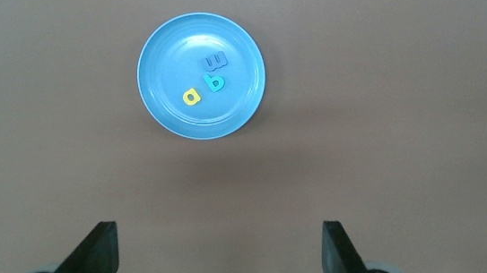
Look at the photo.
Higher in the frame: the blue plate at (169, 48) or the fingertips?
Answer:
the blue plate at (169, 48)
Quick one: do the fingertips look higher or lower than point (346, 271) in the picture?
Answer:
higher
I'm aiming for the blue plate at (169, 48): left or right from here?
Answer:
left
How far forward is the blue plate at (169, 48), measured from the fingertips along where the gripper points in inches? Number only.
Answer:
15.4
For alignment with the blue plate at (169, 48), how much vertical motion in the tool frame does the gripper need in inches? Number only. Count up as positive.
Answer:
4.1
